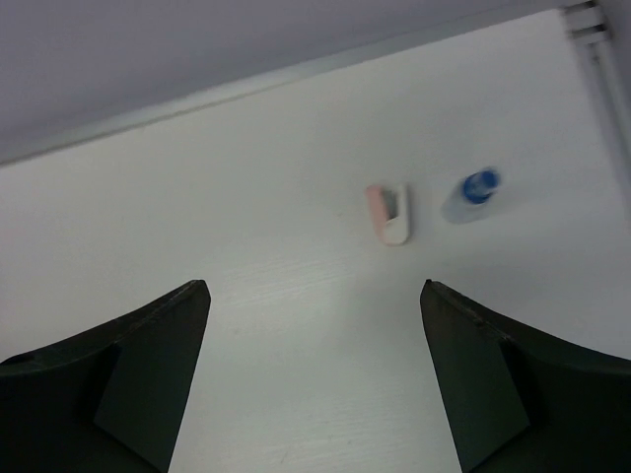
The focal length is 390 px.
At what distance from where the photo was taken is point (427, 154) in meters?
0.40

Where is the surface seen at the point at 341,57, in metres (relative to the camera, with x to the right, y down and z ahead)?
(0.033, -0.196, 0.426)

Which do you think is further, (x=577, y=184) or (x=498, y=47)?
(x=498, y=47)

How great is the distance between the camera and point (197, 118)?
44.7 centimetres

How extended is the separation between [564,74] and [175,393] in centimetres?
44.8

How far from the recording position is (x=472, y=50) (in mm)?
401

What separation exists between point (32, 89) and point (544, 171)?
0.60 m

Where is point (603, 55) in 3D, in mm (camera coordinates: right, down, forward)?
(288, -177, 379)

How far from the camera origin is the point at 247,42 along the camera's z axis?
0.44m

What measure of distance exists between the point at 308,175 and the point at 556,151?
248mm

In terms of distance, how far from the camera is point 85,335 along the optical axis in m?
0.09

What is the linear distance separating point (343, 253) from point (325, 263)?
2.1 centimetres

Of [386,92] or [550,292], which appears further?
[386,92]

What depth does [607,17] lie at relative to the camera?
381 millimetres

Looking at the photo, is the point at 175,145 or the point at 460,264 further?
the point at 175,145

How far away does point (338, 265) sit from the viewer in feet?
1.32

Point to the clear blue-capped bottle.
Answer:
(472, 193)

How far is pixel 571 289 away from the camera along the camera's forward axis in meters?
0.36
